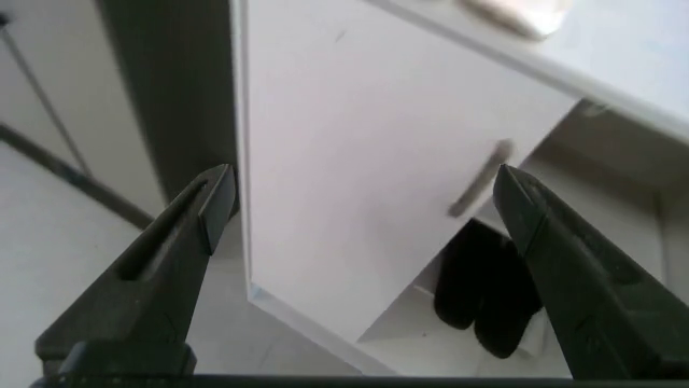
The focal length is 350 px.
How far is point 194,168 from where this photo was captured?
30.55 inches

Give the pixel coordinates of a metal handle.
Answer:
(480, 177)
